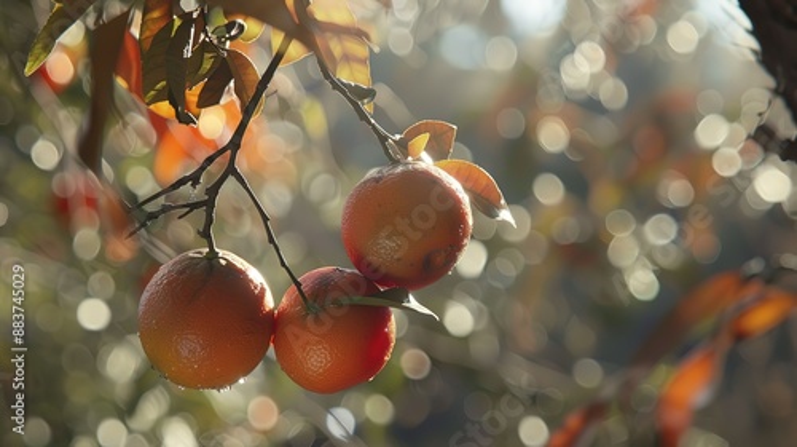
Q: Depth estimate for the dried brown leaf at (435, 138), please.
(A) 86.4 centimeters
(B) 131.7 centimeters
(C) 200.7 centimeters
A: A
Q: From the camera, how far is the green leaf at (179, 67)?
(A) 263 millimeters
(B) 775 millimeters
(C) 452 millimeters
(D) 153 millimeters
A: B
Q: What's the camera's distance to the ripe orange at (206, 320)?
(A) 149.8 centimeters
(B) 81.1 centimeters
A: B
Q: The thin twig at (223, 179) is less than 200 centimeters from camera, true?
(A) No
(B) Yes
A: B
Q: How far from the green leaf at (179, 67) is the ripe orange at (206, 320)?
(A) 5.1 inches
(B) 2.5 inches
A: A
